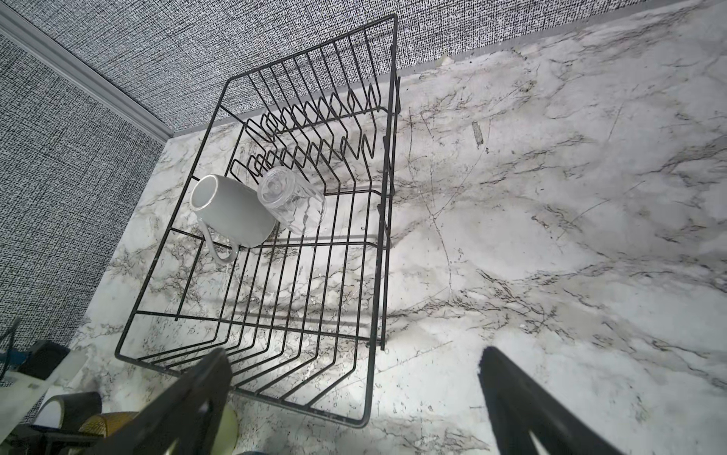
measured fingertip distance to the dish rack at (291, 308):
304 mm
